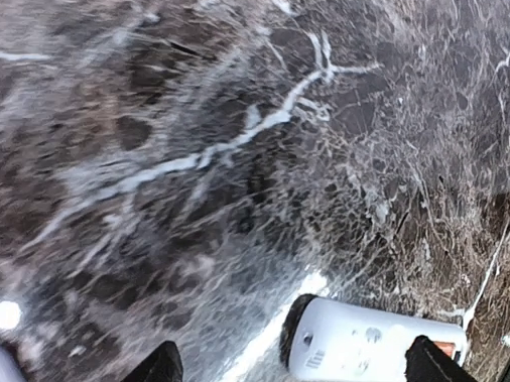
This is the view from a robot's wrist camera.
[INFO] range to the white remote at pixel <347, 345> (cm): 15.8
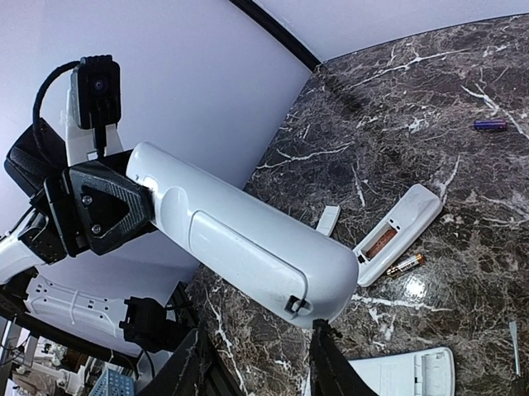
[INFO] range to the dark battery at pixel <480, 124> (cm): 25.6
